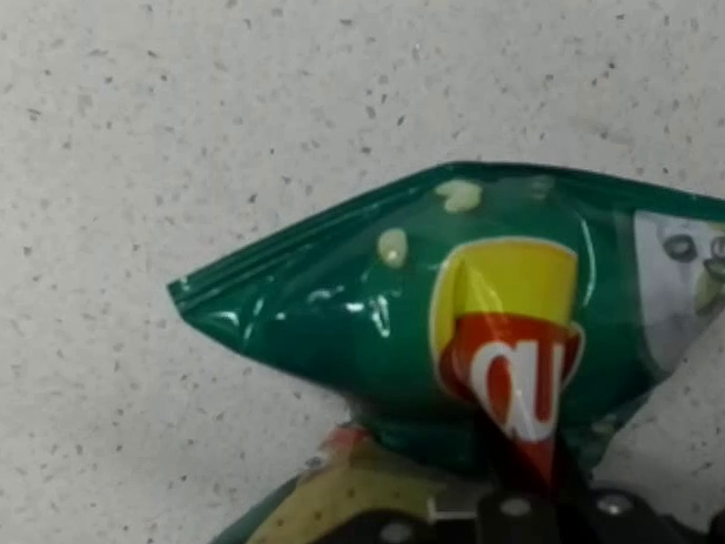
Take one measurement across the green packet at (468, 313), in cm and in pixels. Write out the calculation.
True span ≈ 6.1 cm
Edge pixels: (445, 470), (492, 162)
Apparent span = √((492 - 445)² + (470 - 162)²) = 312 px
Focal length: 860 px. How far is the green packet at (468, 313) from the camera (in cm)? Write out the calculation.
Depth = focal length × true span / apparent span = 860 × 6.1 / 312 = 16.8 cm
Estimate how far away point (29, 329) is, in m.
0.256
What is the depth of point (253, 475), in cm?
26.2
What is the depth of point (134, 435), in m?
0.262
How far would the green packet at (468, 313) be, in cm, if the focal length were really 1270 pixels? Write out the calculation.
Depth = focal length × true span / apparent span = 1270 × 6.1 / 312 = 24.8 cm
